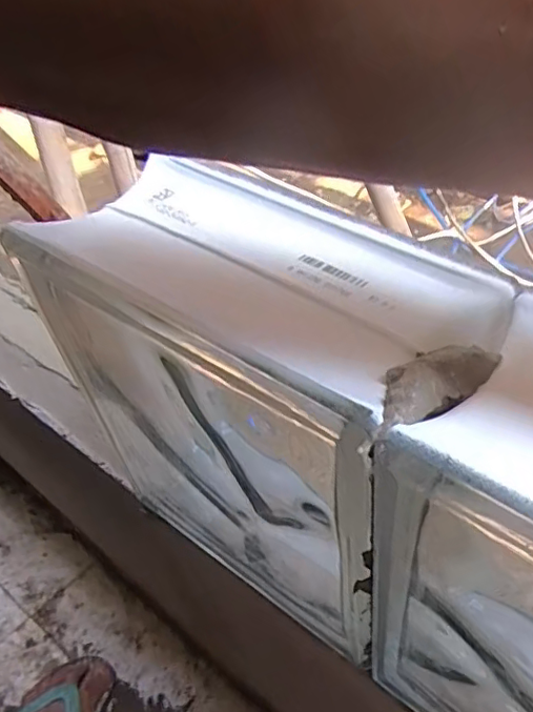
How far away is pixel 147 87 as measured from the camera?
16.0 centimetres

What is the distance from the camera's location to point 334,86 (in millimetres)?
147

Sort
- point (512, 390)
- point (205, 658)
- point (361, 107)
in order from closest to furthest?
point (361, 107) < point (512, 390) < point (205, 658)

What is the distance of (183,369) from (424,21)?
136 mm

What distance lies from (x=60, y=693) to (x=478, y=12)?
796 mm

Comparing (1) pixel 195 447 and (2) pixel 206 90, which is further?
(1) pixel 195 447

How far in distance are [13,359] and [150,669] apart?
1.533 ft

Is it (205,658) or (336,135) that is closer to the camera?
(336,135)

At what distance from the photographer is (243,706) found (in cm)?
68.9

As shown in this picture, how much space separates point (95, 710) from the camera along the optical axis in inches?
27.57

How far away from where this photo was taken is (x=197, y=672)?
2.393 feet

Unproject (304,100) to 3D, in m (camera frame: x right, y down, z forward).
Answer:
(0.010, -0.057, 0.156)

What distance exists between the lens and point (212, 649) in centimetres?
67.6

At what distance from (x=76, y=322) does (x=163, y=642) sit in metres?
0.64

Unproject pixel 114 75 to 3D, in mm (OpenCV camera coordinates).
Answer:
(-33, -61, 157)

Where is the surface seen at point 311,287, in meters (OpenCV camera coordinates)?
(0.018, -0.022, 0.228)

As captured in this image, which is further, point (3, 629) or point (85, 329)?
point (3, 629)

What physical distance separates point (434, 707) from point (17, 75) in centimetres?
28.1

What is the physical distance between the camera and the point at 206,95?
160 mm

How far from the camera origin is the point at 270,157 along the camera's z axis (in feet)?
0.58

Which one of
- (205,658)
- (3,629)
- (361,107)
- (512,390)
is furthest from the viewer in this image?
(3,629)

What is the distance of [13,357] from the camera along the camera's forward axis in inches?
20.24

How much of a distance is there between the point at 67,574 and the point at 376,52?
0.89m
